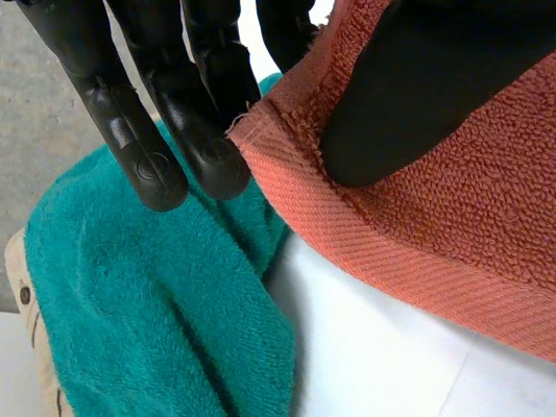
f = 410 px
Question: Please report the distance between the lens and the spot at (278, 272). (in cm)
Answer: 28.5 centimetres.

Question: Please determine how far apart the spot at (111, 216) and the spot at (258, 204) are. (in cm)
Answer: 8.6 centimetres.

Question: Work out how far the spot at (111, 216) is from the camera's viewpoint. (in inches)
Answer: 9.2 inches.

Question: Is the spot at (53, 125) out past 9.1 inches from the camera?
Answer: Yes.

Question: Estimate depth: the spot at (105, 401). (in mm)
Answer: 272 millimetres.

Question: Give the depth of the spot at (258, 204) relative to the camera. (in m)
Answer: 0.255 metres.

